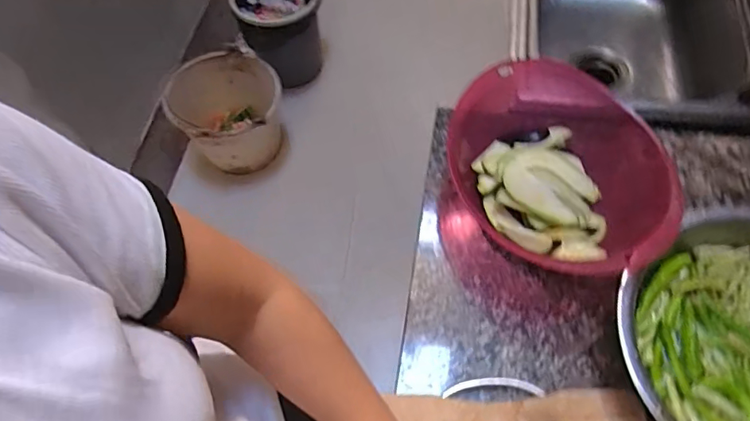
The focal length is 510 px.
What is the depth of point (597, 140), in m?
0.561
